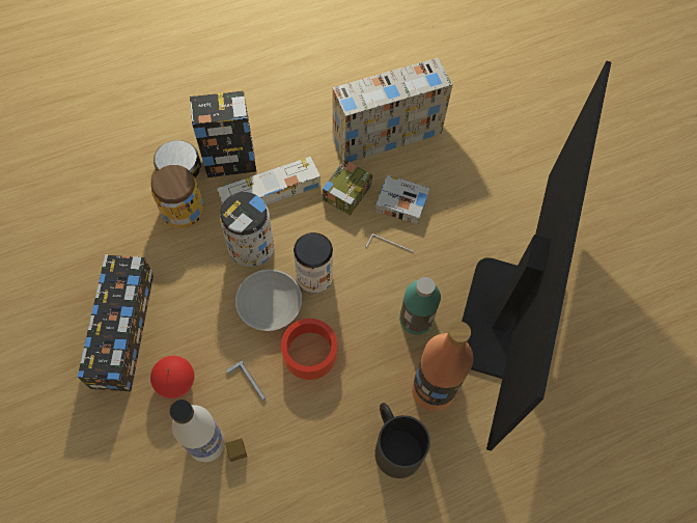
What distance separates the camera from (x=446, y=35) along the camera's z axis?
162.2 centimetres

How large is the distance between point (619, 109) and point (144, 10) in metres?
1.032

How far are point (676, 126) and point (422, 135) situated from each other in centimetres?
54.0

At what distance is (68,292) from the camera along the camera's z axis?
1359 mm

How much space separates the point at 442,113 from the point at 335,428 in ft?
2.063

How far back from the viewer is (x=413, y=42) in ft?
5.292

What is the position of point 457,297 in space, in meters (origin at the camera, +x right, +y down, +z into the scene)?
(0.201, 0.066, 1.367)

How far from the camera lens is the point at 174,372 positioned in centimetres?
123.5

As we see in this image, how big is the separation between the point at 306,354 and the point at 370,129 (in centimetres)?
43.4

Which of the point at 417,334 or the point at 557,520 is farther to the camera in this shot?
the point at 417,334

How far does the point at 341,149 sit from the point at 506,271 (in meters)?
0.395

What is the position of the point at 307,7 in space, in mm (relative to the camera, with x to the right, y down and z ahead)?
(-89, -554, 1646)

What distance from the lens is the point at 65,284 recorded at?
1.364 metres

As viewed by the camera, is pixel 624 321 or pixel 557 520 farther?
pixel 624 321

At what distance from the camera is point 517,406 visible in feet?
3.230

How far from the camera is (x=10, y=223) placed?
4.636 ft

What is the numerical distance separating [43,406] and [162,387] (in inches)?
8.36

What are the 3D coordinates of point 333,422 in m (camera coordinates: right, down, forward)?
(-0.025, 0.272, 1.268)

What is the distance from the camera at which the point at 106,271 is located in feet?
4.252

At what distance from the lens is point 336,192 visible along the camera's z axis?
4.603ft
